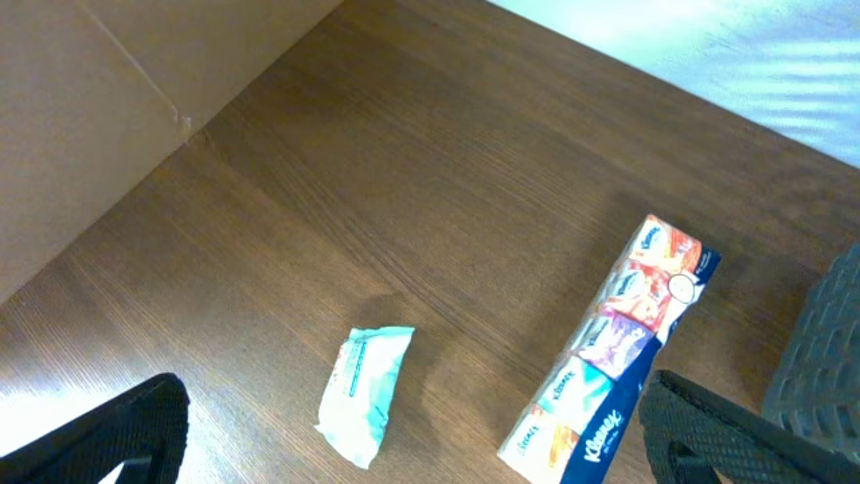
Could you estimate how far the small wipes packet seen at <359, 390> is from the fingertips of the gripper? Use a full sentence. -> The gap from the gripper tips to the small wipes packet seen at <359, 390> is around 31 cm.
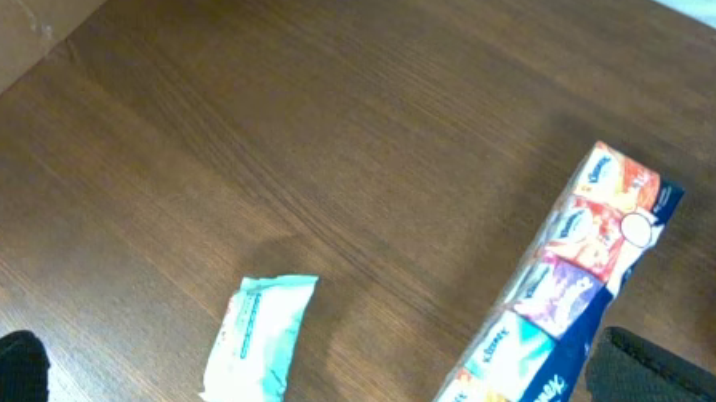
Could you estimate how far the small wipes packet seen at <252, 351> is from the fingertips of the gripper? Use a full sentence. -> The gap from the gripper tips to the small wipes packet seen at <252, 351> is around 31 cm.
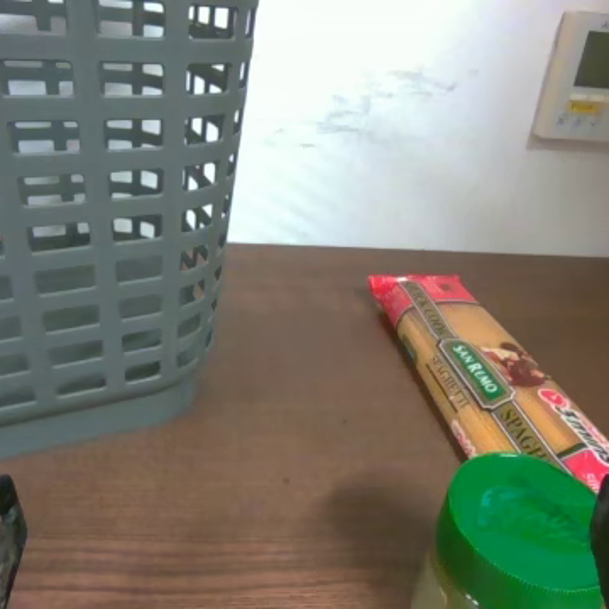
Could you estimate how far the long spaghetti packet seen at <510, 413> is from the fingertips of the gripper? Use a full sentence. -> The gap from the gripper tips to the long spaghetti packet seen at <510, 413> is around 28 cm.
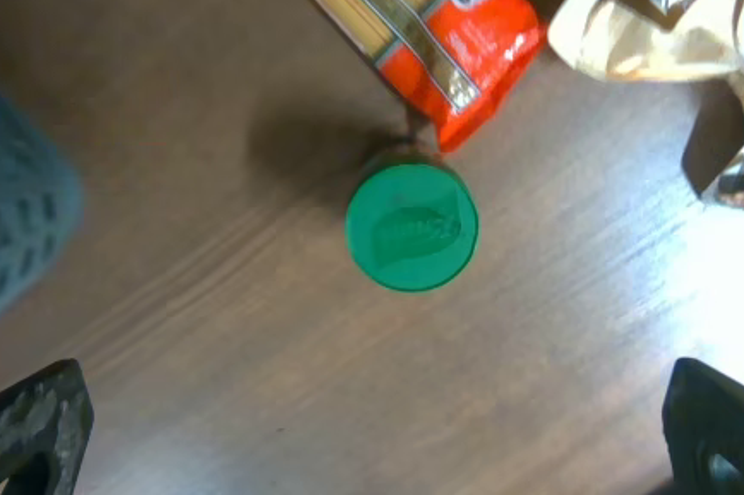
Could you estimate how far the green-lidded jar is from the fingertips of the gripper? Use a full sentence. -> The gap from the gripper tips to the green-lidded jar is around 18 cm.
